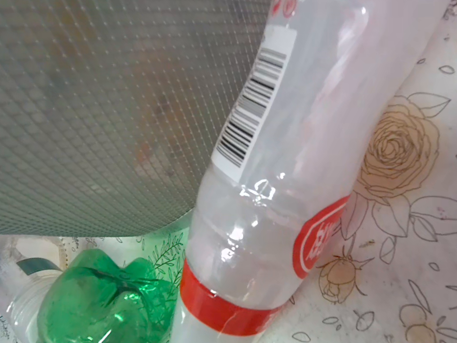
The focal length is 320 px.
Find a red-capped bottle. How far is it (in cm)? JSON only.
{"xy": [295, 177], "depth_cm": 10.3}
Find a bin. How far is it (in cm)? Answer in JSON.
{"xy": [24, 79], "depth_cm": 7.9}
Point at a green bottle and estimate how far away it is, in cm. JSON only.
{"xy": [83, 316], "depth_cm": 15.0}
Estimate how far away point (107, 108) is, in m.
0.099
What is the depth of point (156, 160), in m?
0.129
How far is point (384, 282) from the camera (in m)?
0.131
